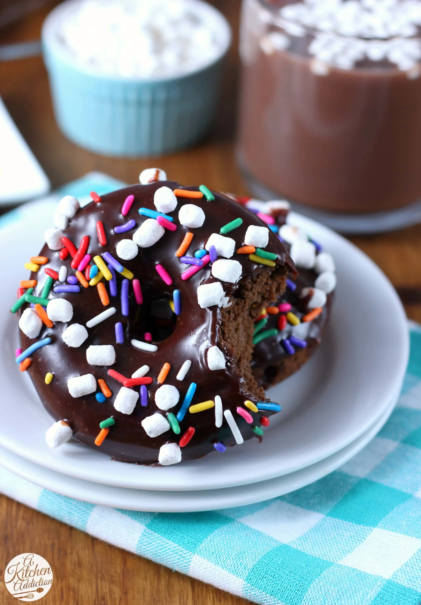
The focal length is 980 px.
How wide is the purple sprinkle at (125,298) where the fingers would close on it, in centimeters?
0.2 centimeters
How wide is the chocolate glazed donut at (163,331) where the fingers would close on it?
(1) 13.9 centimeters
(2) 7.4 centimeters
2
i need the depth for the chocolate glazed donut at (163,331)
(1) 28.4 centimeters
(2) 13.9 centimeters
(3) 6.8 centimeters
1
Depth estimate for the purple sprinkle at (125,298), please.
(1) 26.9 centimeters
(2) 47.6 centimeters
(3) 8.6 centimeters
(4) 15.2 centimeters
1
